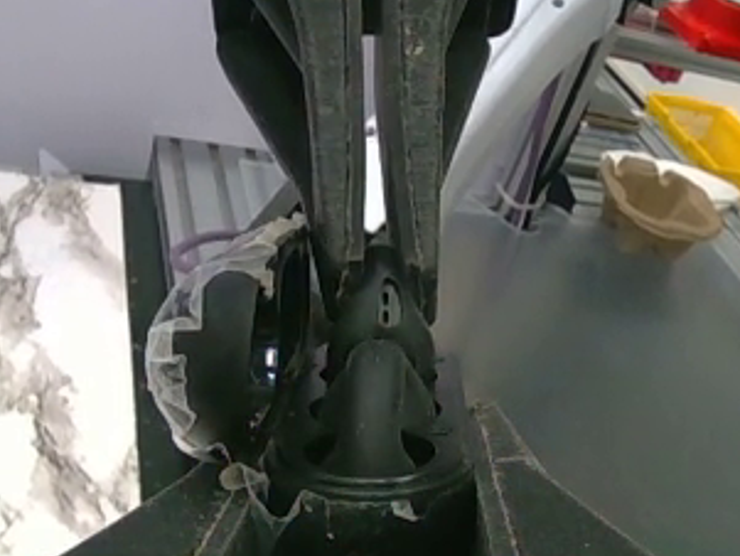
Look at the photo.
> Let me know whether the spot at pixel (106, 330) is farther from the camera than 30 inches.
no
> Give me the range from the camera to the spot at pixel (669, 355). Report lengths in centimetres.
approx. 72.0 centimetres
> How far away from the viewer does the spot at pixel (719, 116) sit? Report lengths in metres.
approx. 2.836 metres
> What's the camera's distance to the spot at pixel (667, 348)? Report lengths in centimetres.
approx. 72.5 centimetres
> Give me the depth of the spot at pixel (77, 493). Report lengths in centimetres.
approx. 46.6 centimetres
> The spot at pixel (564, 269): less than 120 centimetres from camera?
yes
